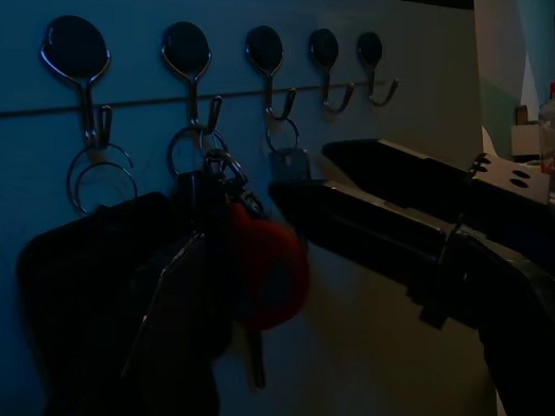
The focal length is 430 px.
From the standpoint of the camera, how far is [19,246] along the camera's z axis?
131mm

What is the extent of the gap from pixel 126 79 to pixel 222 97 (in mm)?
41

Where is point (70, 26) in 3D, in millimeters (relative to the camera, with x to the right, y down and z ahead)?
(-65, -57, 134)

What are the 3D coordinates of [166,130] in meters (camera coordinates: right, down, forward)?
(-0.042, -0.029, 0.161)

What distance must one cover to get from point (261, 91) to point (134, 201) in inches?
3.13

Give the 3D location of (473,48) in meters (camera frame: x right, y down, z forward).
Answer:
(0.174, -0.142, 0.364)

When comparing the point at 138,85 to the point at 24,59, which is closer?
the point at 24,59

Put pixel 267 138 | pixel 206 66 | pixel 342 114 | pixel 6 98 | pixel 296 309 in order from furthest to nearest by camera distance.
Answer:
pixel 342 114 → pixel 267 138 → pixel 206 66 → pixel 296 309 → pixel 6 98

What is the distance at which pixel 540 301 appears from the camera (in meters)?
0.070

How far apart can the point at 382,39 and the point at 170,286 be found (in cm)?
23.3

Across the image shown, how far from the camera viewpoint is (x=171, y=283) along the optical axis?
0.279 ft

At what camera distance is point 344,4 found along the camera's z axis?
23.9cm

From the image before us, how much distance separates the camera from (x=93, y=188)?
145 millimetres

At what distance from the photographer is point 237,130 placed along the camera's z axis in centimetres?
18.4

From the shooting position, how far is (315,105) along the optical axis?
0.716 ft

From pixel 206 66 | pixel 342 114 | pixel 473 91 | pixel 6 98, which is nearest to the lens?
pixel 6 98

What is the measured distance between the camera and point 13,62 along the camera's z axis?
126mm

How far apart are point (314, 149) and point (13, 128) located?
132 millimetres

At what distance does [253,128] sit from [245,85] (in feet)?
0.063

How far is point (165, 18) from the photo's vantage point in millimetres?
161

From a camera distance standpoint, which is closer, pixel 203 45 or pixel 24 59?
pixel 24 59

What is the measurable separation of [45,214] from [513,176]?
6.24 inches

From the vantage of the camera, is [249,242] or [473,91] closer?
[249,242]
